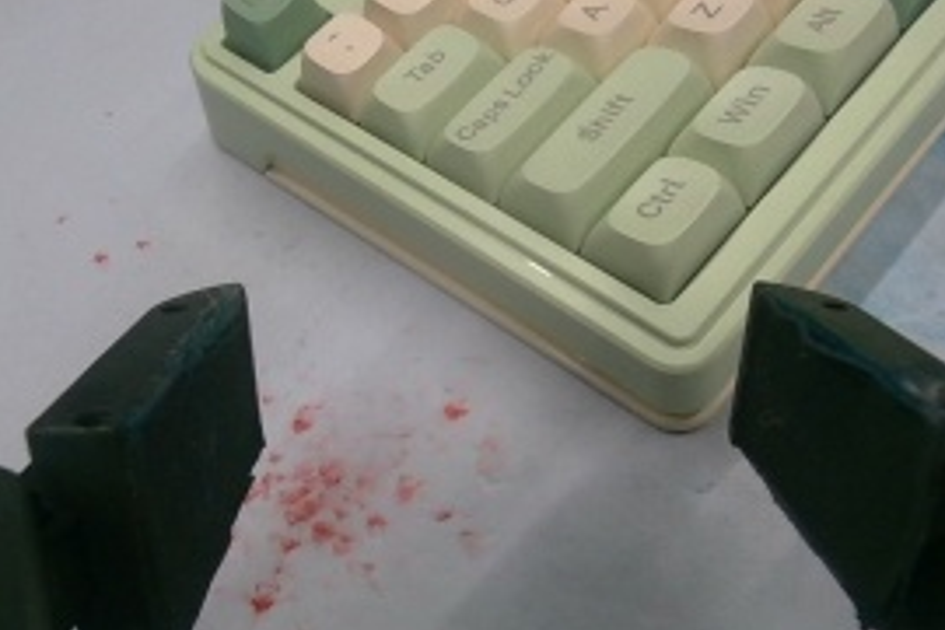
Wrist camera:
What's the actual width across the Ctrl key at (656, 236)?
2.3 cm.
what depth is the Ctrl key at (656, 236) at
11.9 cm.
